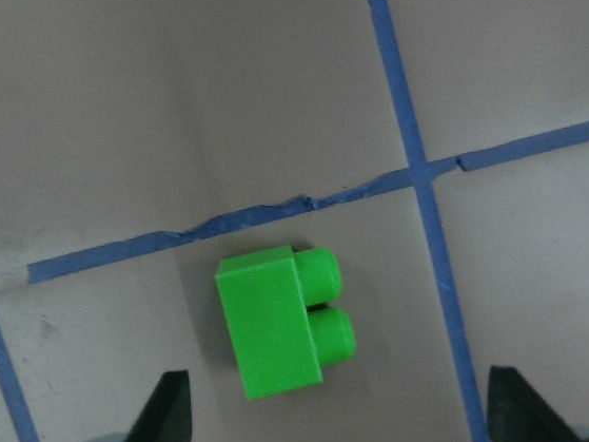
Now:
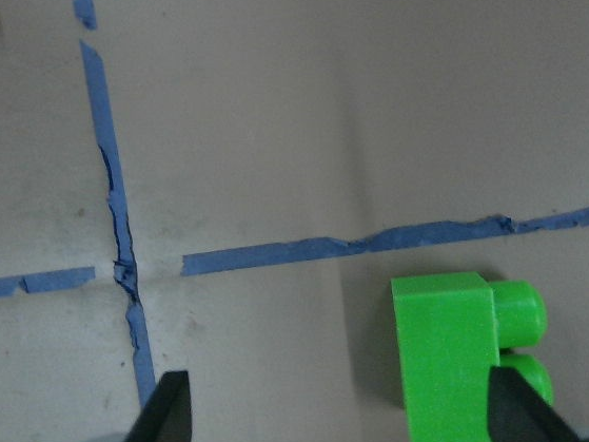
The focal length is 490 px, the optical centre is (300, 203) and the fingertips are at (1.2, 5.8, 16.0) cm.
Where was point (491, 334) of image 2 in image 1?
[297, 296]
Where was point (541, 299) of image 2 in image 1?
[335, 261]
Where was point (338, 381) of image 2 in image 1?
[188, 355]
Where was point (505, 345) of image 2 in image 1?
[312, 302]
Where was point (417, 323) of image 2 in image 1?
[237, 295]
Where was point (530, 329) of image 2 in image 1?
[327, 287]
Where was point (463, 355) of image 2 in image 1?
[277, 316]
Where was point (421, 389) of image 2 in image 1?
[249, 349]
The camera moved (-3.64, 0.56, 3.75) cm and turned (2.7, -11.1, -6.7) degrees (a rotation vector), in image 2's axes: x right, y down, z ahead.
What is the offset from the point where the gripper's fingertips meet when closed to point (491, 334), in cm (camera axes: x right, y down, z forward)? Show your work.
In image 1: (297, 296)
Lens distortion: small
Corrected for the turn = (297, 296) rotated by (-2.7, 11.1, 6.7) degrees = (381, 326)
Disparity in x = 381 − 491 = -110 px
Pixels from centre = 381 − 300 = 81 px
Depth = (focal length × move right − pixels from centre × move ahead) / disparity = (490 × (-3.64) − 81 × 3.75) / (-110) = (-1783.6 − 303.75) / (-110) = -2087.35 / (-110) = 19.0 cm
Right of the camera = (x − centre x) × depth / focal length = (491 − 300) × 19.0 / 490 = 7.4 cm
Down from the camera = (y − centre y) × depth / focal length = (334 − 203) × 19.0 / 490 = 5.1 cm
From the fingertips = (right, down, depth) − fingertips = (7.4, 5.1, 19.0) − (1.2, 5.8, 16.0) = (6.2, -0.7, 3.0) cm
Between the fingers? no
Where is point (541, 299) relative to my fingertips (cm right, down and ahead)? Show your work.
In image 1: (335, 261)
Lens distortion: small
Corrected for the turn = (335, 261) rotated by (-2.7, 11.1, 6.7) degrees = (425, 296)
Disparity in x = 425 − 541 = -116 px
Pixels from centre = 425 − 300 = 125 px
Depth = (focal length × move right − pixels from centre × move ahead) / disparity = (490 × (-3.64) − 125 × 3.75) / (-116) = (-1783.6 − 468.75) / (-116) = -2252.35 / (-116) = 19.4 cm
Right of the camera = (x − centre x) × depth / focal length = (541 − 300) × 19.4 / 490 = 9.5 cm
Down from the camera = (y − centre y) × depth / focal length = (299 − 203) × 19.4 / 490 = 3.8 cm
From the fingertips = (right, down, depth) − fingertips = (9.5, 3.8, 19.4) − (1.2, 5.8, 16.0) = (8.3, -2.0, 3.4) cm
Between the fingers? no
